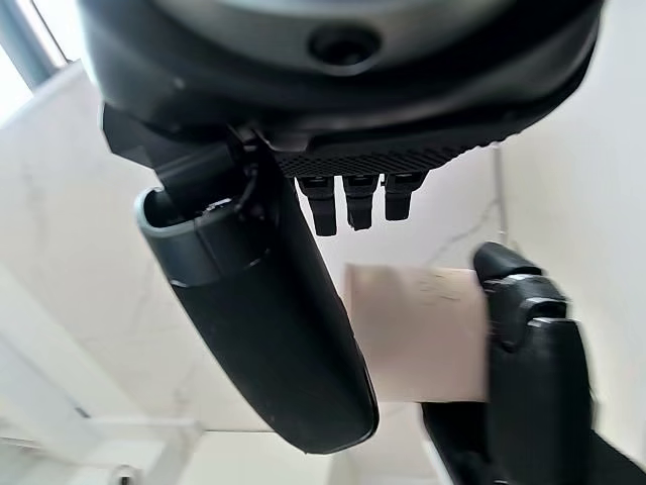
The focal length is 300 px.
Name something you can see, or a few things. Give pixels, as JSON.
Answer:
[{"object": "cup", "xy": [413, 328]}]

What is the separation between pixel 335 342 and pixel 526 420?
4.00 inches

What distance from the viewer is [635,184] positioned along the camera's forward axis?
0.857 ft

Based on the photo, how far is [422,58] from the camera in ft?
0.138

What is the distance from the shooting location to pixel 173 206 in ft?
0.208

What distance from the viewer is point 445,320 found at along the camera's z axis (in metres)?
0.150

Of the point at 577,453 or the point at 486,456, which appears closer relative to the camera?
the point at 577,453

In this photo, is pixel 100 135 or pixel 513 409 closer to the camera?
pixel 513 409

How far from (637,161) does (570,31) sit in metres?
0.317

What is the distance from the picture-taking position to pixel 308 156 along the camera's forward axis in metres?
0.063

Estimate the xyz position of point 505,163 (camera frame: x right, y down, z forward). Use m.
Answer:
(0.391, -0.188, 0.648)

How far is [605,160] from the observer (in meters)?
0.302

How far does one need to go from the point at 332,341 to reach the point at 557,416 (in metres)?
0.097

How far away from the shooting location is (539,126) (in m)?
0.469

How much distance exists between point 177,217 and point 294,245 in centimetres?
2.5

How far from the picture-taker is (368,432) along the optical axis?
9.2 centimetres

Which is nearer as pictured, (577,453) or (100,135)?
(577,453)

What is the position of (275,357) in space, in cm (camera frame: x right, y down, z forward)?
(-1.1, 2.6, 7.4)
